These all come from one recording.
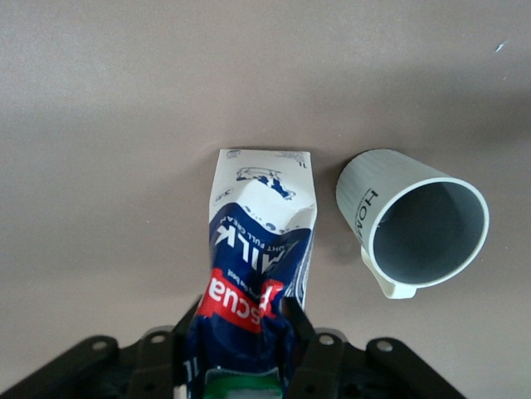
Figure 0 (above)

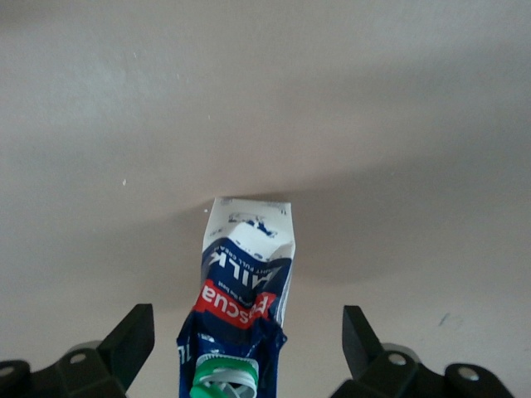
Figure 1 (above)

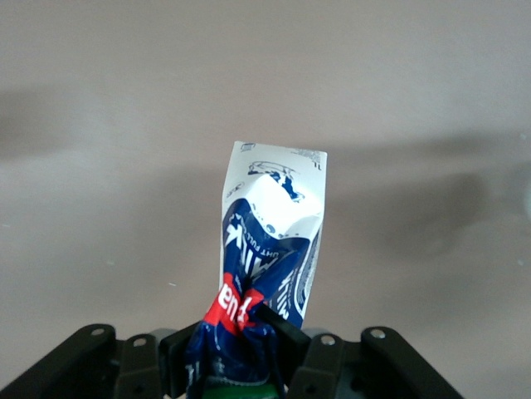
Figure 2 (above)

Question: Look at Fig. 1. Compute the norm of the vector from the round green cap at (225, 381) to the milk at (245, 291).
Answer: Going straight from the round green cap at (225, 381) to the milk at (245, 291) covers 1.9 in.

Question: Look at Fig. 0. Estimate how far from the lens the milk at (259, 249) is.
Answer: As far as I can tell, the milk at (259, 249) is 6.2 in from the camera.

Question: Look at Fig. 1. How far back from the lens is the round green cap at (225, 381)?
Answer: Along the camera's viewing axis, the round green cap at (225, 381) is 5.4 in out.

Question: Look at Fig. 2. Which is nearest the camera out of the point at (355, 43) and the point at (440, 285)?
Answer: Out of the point at (355, 43) and the point at (440, 285), closest to the camera is the point at (355, 43).

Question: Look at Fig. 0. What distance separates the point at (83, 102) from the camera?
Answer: The point at (83, 102) sits 10.0 in from the camera.

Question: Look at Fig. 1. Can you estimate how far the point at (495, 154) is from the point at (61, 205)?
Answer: Taking depth into account, the point at (61, 205) and the point at (495, 154) are 16.7 in apart.

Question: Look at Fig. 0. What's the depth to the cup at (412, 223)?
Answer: The distance from the camera to the cup at (412, 223) is 10.8 in.

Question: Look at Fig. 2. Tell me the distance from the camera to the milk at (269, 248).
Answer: The range from the camera to the milk at (269, 248) is 5.7 in.

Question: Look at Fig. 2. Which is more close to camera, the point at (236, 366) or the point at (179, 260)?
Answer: Of the point at (236, 366) and the point at (179, 260), nearest the camera position is the point at (236, 366).

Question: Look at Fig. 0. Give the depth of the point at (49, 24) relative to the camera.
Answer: The distance from the camera to the point at (49, 24) comes out to 9.2 in.

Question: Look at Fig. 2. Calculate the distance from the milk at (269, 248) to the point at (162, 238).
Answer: The Euclidean distance from the milk at (269, 248) to the point at (162, 238) measures 11.8 in.

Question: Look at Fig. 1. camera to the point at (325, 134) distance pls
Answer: From the lens, the point at (325, 134) is about 11.6 in away.

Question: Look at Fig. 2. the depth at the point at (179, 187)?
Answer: Seen from the camera, the point at (179, 187) lies at a depth of 15.8 in.

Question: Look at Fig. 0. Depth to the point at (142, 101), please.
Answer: The camera sees the point at (142, 101) at a depth of 10.1 in.

